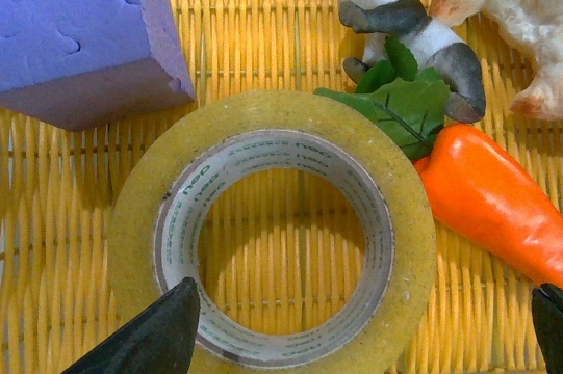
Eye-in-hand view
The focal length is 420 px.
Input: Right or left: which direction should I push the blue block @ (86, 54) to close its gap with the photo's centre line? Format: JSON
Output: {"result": "right"}
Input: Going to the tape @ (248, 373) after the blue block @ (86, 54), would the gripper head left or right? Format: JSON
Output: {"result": "right"}
